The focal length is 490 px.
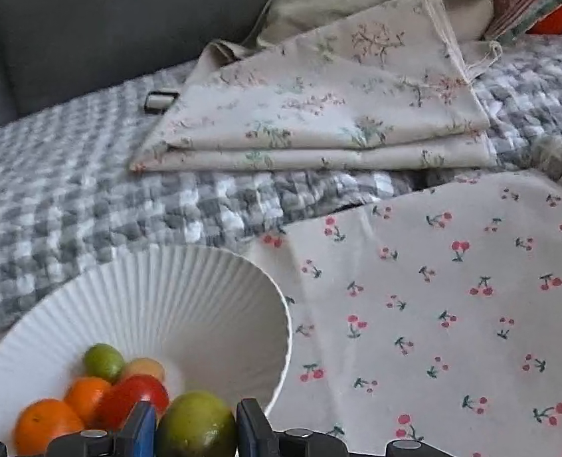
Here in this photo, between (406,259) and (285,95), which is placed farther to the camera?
(285,95)

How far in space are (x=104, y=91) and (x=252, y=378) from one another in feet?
2.18

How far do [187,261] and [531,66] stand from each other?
0.39 meters

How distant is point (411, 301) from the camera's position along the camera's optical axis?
30.4 cm

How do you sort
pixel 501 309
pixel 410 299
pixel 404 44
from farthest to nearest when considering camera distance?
pixel 404 44
pixel 410 299
pixel 501 309

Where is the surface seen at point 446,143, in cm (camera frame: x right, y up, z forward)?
(13.4, 7.0, 38.0)

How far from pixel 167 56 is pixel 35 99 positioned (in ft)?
0.87

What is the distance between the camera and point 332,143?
0.40 m

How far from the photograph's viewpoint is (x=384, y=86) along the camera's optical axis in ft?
1.51

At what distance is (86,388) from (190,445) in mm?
180

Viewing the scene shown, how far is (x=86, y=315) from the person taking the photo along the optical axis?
0.34 m

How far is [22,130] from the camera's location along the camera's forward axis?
2.379ft

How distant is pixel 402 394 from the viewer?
0.25 m

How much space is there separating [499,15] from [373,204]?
1.002 feet

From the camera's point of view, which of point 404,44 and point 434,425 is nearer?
point 434,425

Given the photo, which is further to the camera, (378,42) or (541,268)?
(378,42)

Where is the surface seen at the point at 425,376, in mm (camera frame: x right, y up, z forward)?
(82, -79, 258)

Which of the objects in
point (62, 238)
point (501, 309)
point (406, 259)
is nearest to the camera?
point (501, 309)

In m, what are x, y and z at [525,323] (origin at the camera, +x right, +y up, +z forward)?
(0.142, -0.049, 0.258)

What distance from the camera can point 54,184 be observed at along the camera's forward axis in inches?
18.22

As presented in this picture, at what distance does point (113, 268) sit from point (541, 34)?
0.55 meters

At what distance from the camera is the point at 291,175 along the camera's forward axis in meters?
0.40

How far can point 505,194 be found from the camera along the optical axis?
0.33 metres
